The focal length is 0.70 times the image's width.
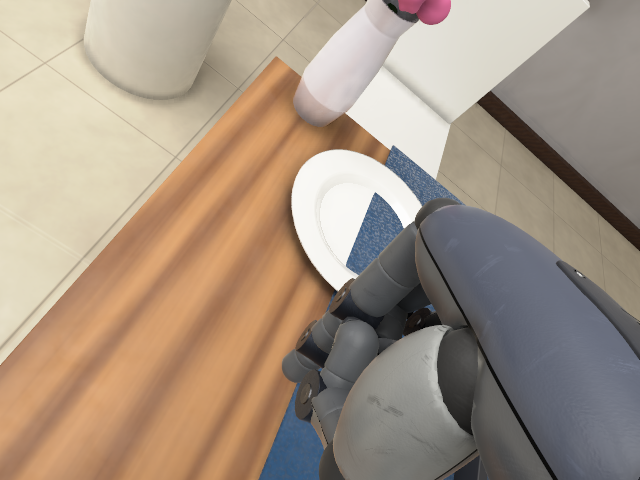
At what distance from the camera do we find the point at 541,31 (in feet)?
3.918

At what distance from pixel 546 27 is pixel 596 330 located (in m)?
1.356

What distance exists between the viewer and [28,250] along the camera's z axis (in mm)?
1094

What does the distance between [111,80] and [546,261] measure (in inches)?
62.17

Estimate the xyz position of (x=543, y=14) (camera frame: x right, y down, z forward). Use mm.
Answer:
(577, -582, 1166)

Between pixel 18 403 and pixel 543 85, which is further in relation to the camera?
pixel 543 85

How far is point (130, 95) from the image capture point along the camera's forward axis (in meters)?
1.448

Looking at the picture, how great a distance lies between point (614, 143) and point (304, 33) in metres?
2.049

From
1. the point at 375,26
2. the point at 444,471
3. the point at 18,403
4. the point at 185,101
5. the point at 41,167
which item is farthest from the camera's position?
the point at 185,101

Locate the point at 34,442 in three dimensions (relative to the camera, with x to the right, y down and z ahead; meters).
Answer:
(-0.225, 0.159, 0.355)

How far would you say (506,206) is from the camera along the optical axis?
2.431 m

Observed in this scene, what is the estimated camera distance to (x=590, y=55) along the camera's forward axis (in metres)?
2.503

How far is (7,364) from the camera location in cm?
36.8

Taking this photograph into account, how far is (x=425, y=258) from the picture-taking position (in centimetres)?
12.1

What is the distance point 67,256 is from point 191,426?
2.922ft

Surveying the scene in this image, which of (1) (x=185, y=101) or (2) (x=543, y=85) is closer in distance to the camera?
(1) (x=185, y=101)

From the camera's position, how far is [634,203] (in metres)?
3.036

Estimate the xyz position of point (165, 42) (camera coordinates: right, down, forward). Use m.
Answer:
(-0.443, -0.566, 1.295)

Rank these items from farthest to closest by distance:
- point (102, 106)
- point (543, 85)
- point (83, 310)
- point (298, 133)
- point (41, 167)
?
point (543, 85), point (102, 106), point (41, 167), point (298, 133), point (83, 310)

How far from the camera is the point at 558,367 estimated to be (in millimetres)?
76

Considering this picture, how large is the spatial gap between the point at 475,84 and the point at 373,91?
31.3 cm

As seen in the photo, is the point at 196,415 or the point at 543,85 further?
the point at 543,85

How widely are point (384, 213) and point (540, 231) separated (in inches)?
84.27
